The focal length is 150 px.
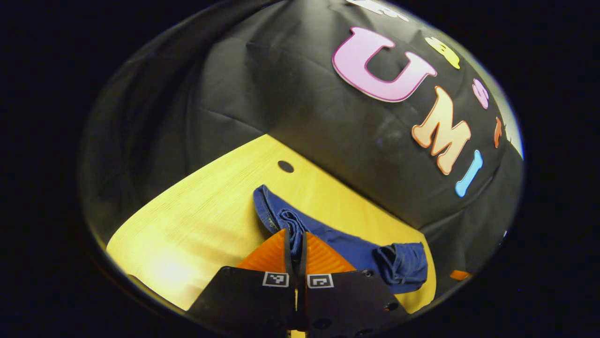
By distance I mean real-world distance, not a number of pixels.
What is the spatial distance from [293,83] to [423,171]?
587mm

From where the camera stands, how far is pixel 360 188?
531 millimetres

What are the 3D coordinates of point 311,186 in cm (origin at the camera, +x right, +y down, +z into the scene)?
(3.2, 4.5, 42.1)

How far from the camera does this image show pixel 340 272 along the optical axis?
0.066 metres

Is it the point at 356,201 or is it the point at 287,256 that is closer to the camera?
the point at 287,256

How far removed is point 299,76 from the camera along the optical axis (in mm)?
384

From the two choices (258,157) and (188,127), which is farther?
(188,127)

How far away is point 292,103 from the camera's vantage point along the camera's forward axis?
432 mm

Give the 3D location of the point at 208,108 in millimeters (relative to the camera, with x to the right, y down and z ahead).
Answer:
(-348, -276, 447)

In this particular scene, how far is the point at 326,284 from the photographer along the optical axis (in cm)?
5.6

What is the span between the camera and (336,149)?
48.0 cm

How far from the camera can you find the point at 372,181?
50.5 centimetres

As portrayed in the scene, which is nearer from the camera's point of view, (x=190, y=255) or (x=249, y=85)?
(x=190, y=255)

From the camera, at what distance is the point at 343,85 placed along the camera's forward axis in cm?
37.4

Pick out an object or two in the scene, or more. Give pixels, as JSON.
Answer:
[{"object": "jeans", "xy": [300, 230]}]

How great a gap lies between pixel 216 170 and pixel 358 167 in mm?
432

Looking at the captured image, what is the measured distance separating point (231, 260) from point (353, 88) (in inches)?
21.29

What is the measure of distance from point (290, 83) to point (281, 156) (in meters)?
0.272
